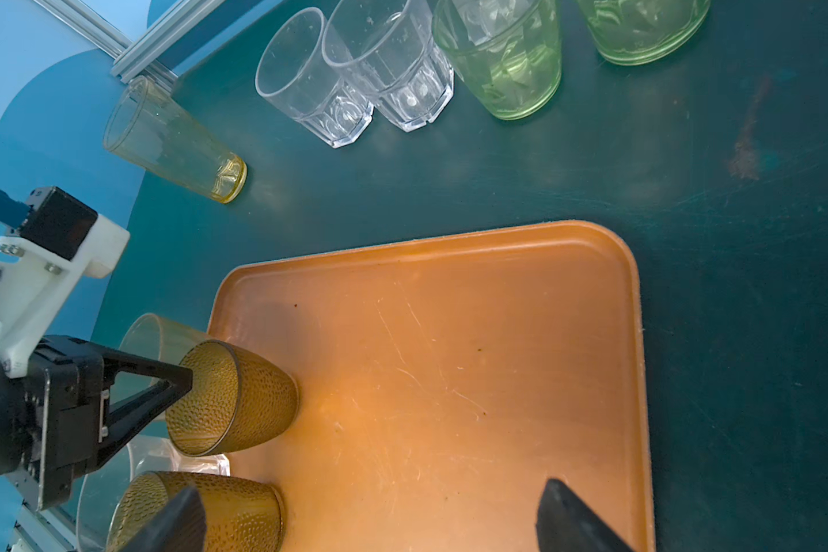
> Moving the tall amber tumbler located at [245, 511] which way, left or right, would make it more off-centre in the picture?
left
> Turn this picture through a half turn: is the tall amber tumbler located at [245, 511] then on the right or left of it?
right
